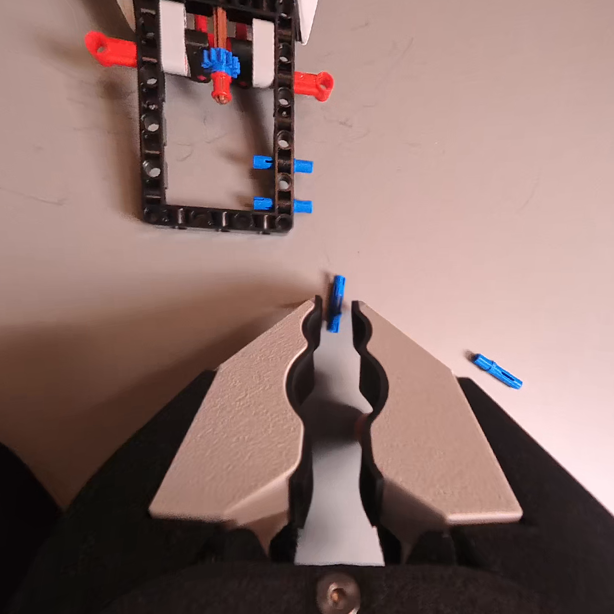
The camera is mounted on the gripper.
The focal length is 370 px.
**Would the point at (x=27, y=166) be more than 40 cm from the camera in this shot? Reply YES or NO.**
NO

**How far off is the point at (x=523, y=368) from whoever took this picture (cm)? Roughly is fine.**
Looks like 16 cm.

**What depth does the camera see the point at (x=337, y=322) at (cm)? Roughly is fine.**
Close to 15 cm.

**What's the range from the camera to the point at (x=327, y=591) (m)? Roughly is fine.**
Roughly 0.05 m.

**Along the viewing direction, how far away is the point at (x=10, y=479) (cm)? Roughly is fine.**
13 cm, roughly.

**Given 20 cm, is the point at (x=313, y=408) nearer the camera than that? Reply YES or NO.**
YES

